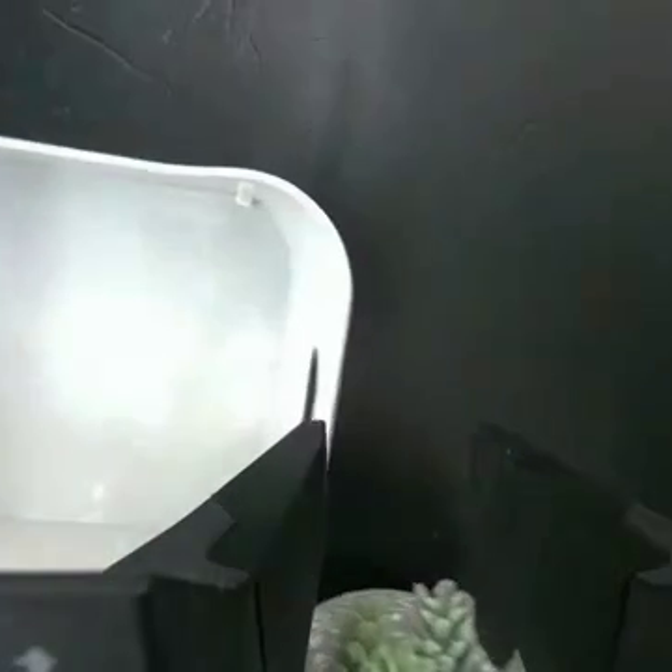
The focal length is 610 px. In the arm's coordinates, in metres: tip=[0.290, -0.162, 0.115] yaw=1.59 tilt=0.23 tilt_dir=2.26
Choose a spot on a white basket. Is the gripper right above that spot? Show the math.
White basket: at (25, 353)
Spot straight below the gripper: (321, 334)
Gap right in the picture ≈ -0.101 m
Gap up in the picture ≈ -0.004 m
Picture right, in the arm's axes = (cos(yaw), sin(yaw)) = (cos(1.59), sin(1.59)) = (-0.019, 1.000)
Picture up, in the arm's axes = (-sin(yaw), cos(yaw)) = (-1.000, -0.019)
Move = gap right × picture right + gap up × picture up = -0.101 × (-0.019, 1.000) + (-0.004) × (-1.000, -0.019) = (0.006, -0.101) m
Target = tip + move = (0.290, -0.162) + (0.006, -0.101) = (0.296, -0.263) m
Distance to move = √(0.006² + (-0.101)²) = 0.101 m
Lined up (within 0.02 m)? 0.101 ≥ 0.02, so no
